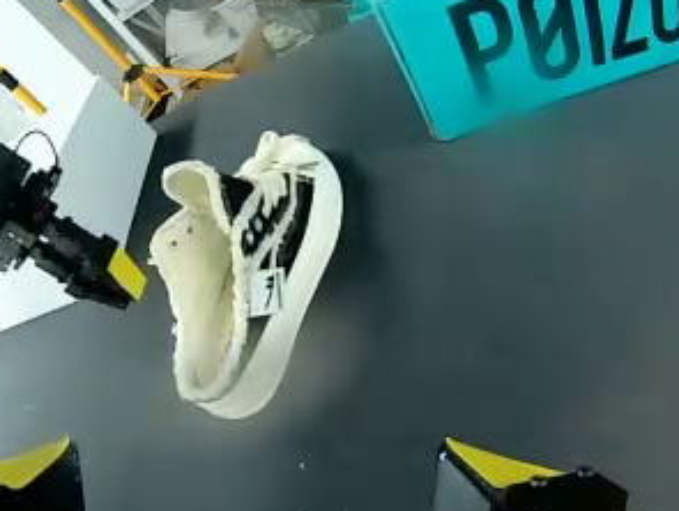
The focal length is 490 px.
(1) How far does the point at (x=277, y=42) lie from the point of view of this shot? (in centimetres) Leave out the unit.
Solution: 193.6
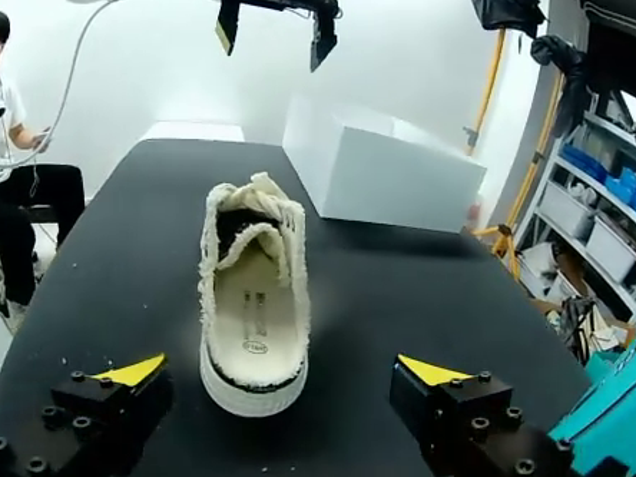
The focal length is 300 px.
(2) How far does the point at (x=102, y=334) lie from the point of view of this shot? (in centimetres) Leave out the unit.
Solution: 18.9
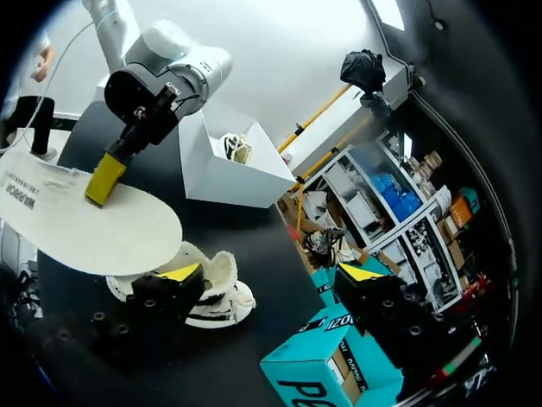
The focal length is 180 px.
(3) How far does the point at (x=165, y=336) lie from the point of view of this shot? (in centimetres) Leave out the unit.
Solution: 4.1
